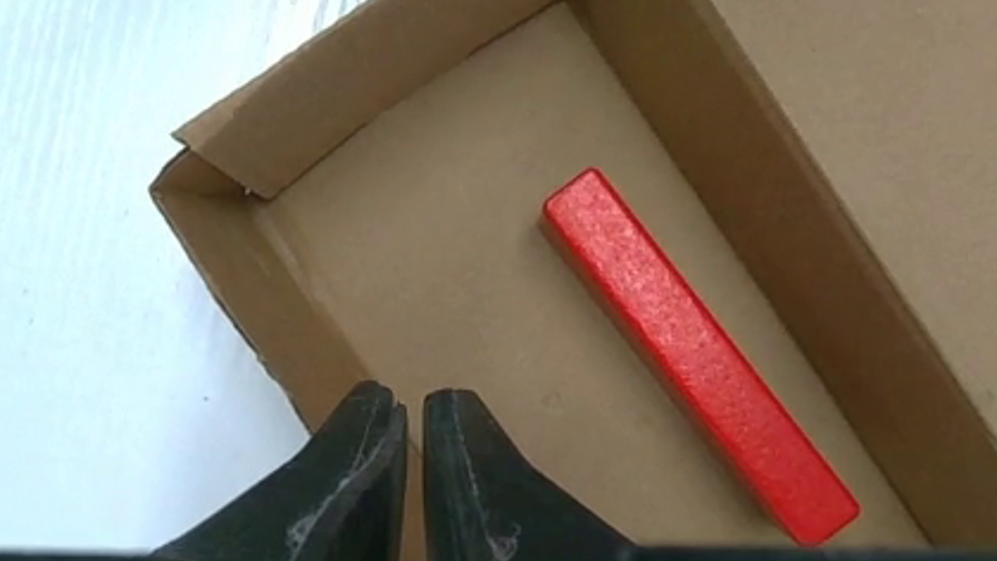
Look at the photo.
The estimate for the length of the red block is 85 millimetres.
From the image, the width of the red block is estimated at 15 millimetres.
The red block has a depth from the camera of 184 millimetres.
